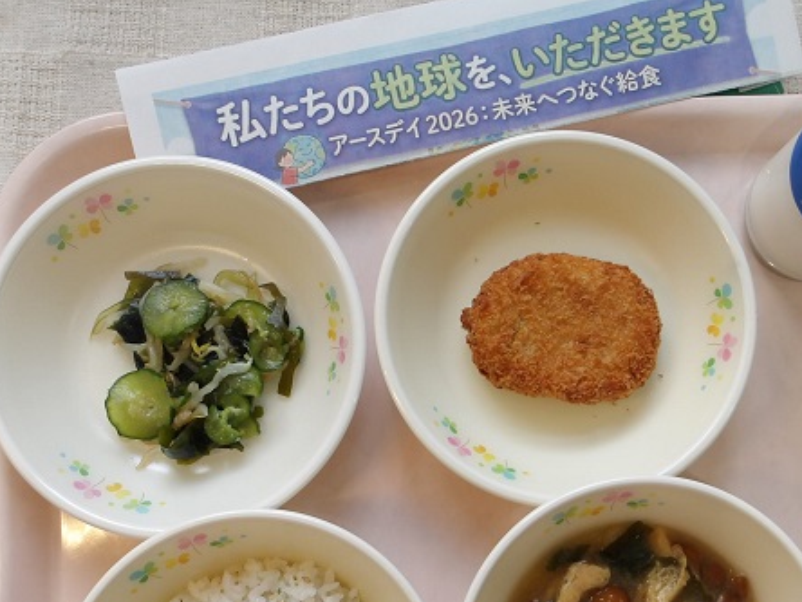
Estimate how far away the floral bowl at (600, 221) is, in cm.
35.4
